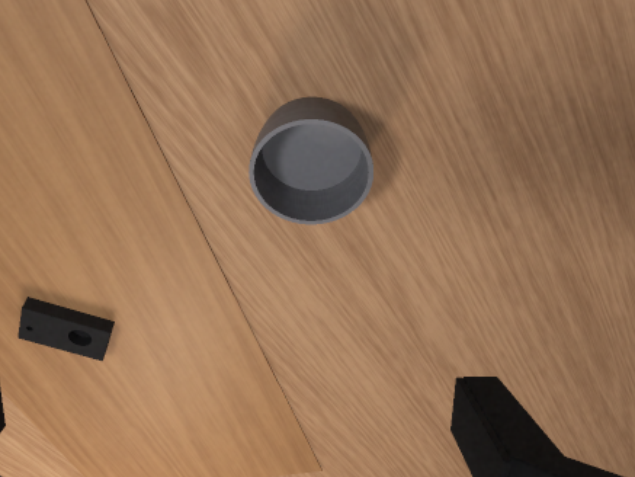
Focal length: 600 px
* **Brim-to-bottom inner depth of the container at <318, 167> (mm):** 28 millimetres
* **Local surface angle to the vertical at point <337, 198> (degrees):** 6°
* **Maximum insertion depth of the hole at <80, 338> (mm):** 9 millimetres
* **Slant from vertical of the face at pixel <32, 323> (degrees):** 89°
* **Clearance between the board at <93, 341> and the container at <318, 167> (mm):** 185 millimetres
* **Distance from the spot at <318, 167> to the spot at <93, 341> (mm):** 231 millimetres
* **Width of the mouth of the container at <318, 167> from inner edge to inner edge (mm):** 63 millimetres
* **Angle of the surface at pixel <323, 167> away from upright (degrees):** 90°
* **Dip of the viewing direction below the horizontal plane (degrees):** 51°
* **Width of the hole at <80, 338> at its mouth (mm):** 18 millimetres
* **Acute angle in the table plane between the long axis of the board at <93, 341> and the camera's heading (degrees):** 67°
